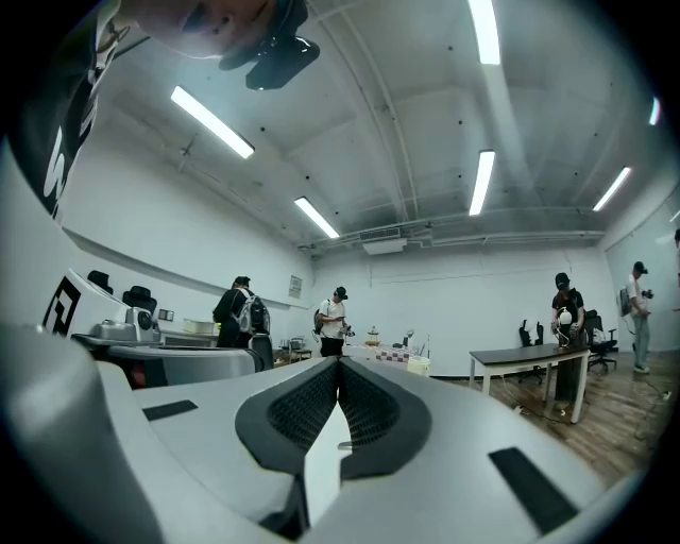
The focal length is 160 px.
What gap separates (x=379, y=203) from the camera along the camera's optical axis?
9.896ft

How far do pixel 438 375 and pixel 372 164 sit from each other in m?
4.098

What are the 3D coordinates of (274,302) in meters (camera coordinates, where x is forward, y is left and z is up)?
(3.428, 1.514, -0.642)

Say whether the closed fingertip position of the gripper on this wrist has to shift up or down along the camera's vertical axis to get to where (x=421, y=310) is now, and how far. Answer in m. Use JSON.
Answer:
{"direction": "down", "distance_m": 0.738}

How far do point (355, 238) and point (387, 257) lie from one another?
93.3 cm

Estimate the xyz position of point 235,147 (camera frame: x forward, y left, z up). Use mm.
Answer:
(1365, 1237, 1478)

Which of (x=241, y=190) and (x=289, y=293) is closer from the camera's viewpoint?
(x=241, y=190)

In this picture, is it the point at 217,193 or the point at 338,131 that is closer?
the point at 338,131

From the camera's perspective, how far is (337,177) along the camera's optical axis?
2491 millimetres

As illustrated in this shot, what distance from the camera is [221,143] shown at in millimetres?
1642

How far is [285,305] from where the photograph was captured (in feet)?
12.092

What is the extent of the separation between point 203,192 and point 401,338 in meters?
4.772

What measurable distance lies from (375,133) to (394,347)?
3020 millimetres

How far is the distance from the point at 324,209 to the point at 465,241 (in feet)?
9.742

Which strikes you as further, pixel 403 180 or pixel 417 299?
pixel 417 299

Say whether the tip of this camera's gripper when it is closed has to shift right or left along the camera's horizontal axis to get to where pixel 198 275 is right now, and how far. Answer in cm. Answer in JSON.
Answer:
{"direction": "left", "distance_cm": 229.3}

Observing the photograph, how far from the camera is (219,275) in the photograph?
2.380 meters

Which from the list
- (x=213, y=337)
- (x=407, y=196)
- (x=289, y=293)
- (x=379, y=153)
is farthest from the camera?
(x=289, y=293)

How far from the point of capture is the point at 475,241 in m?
2.664

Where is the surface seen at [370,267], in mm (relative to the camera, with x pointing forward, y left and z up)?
(3988, -722, 169)

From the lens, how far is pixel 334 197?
2.907m

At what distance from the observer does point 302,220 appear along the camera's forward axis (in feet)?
11.362

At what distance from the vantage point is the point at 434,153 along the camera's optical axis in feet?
6.391

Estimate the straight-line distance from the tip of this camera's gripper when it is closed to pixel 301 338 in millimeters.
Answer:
4020

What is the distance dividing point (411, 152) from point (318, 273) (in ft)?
12.065

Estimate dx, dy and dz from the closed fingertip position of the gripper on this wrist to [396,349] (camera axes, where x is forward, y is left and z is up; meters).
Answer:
(1.938, -0.775, -0.994)

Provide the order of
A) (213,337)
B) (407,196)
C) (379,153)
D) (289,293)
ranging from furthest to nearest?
(289,293) → (407,196) → (379,153) → (213,337)
